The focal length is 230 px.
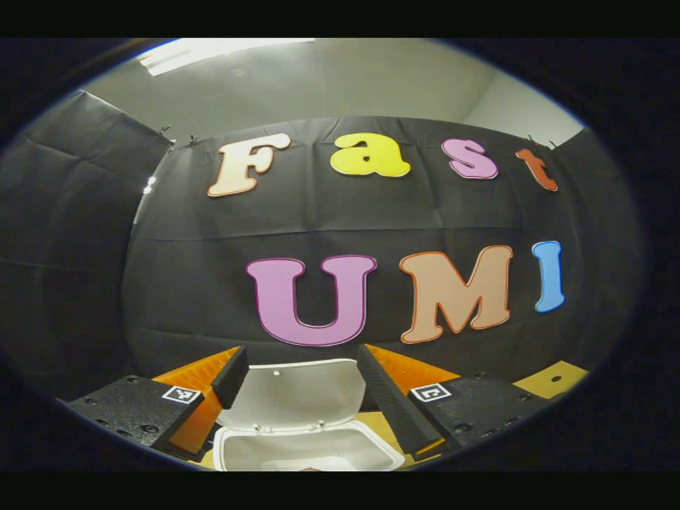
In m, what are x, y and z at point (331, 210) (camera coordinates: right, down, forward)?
(-0.019, -0.129, 0.561)

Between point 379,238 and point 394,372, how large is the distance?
0.453 metres

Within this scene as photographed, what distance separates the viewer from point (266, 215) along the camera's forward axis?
1.858 feet

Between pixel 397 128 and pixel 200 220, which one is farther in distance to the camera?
pixel 397 128

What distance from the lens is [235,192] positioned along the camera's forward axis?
1.938 feet

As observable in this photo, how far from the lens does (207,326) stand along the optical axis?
0.499 meters

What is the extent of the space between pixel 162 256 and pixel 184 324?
0.248 metres

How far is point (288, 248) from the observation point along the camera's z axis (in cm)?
54.2

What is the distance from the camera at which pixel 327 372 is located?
195 millimetres

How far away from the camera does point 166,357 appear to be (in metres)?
0.453

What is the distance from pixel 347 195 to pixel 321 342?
0.433 metres

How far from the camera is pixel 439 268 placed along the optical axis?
1.677ft

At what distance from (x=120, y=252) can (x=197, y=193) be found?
346 mm

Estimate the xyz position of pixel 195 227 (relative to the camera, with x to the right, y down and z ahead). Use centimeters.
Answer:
(-42.5, -9.8, 55.5)

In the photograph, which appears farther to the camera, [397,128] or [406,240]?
[397,128]

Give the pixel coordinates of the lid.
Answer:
(297, 393)

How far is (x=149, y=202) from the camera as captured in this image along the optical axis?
0.548 m
